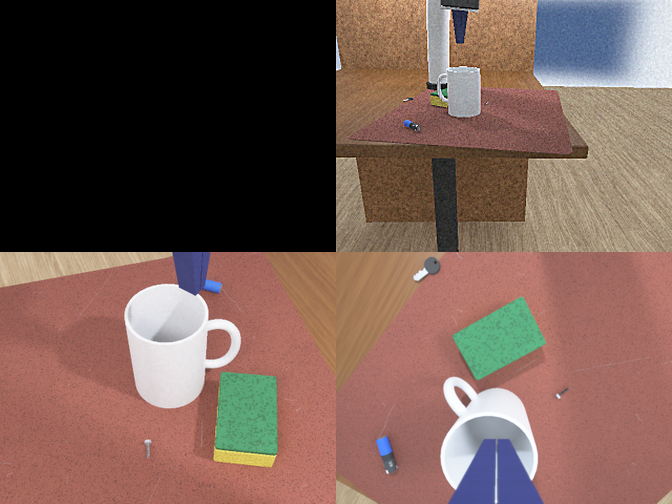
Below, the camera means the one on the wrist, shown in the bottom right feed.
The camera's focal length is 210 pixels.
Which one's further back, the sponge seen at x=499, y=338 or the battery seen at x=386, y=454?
battery
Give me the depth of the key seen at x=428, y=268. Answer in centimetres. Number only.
25.9
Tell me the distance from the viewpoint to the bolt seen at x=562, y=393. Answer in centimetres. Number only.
27.5
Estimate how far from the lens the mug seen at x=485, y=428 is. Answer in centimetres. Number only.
28.4
